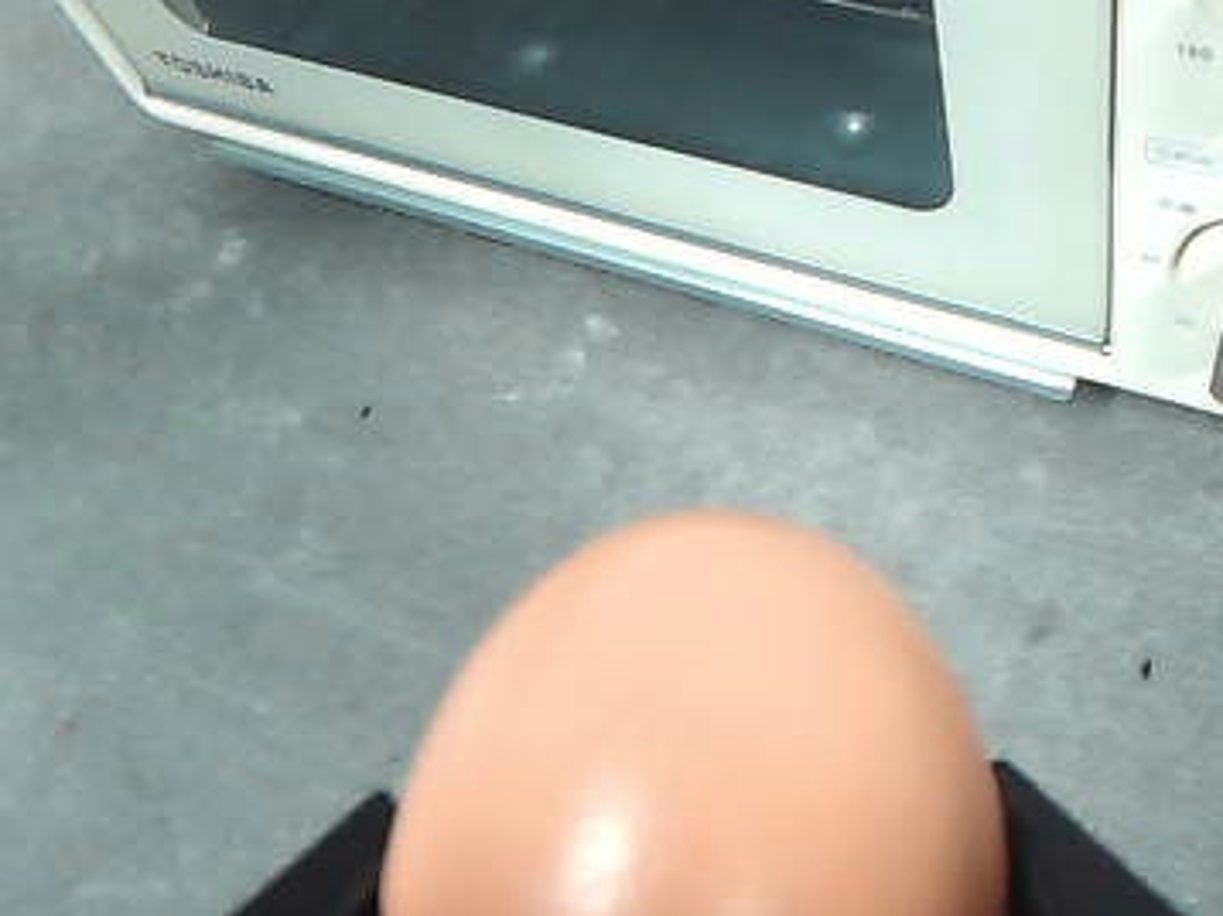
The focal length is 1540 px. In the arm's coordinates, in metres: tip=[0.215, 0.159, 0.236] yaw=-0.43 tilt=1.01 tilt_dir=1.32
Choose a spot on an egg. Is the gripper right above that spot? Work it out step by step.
Egg: pixel (691, 873)
Where the gripper would land: (695, 827)
Error right in the image ≈ 0.008 m
Error up in the image ≈ -0.016 m
Image right, in the arm's axes = (cos(yaw), sin(yaw)) = (cos(-0.43), sin(-0.43)) = (0.909, -0.417)
Image up, in the arm's axes = (-sin(yaw), cos(yaw)) = (0.417, 0.909)
Move = error right × image right + error up × image up = 0.008 × (0.909, -0.417) + (-0.016) × (0.417, 0.909) = (0.001, -0.018) m
Target = tip + move = (0.215, 0.159) + (0.001, -0.018) = (0.216, 0.141) m
Length of the move = √(0.001² + (-0.018)²) = 0.018 m
Lined up (within 0.02 m)? 0.018 < 0.02, so yes
